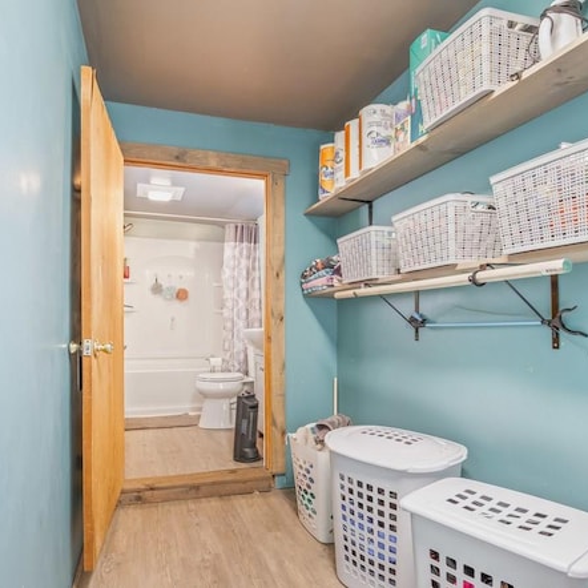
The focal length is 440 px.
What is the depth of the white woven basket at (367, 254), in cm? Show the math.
Edge pixels: (338, 254), (397, 254)
Physical span ≈ 26.3 cm
Span in the image = 397 - 338 = 59 px
Distance from the camera = focal length · physical span / span in the image = 440 · 26.3 / 59 = 196.1 cm
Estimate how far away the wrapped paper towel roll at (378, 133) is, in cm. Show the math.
Edge pixels: (375, 103), (376, 166)
Physical span ≈ 27.7 cm
Span in the image = √((376 - 375)² + (166 - 103)²) = 63 px
Distance from the camera = focal length · physical span / span in the image = 440 · 27.7 / 63 = 193.5 cm
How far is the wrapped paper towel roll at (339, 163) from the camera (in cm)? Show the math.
Edge pixels: (339, 130), (339, 187)
Physical span ≈ 29.0 cm
Span in the image = 187 - 130 = 57 px
Distance from the camera = focal length · physical span / span in the image = 440 · 29.0 / 57 = 223.9 cm
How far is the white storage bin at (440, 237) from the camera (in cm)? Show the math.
Edge pixels: (395, 238), (497, 222)
Physical span ≈ 34.3 cm
Span in the image = √((497 - 395)² + (238 - 222)²) = 103 px
Distance from the camera = focal length · physical span / span in the image = 440 · 34.3 / 103 = 146.5 cm
